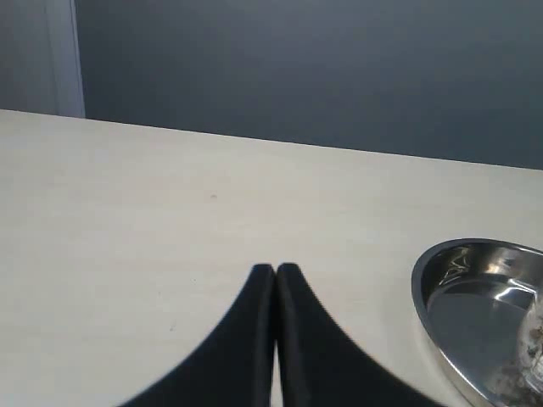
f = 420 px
Along the viewing direction, how far away is the point at x=512, y=360? Give it in centimetres.

36.6 centimetres

distance from camera to the point at x=12, y=240? Give it in centimetres.

41.2 centimetres

what is distance between the point at x=12, y=240 and the point at x=512, y=360
Give it in centimetres.

47.4 centimetres

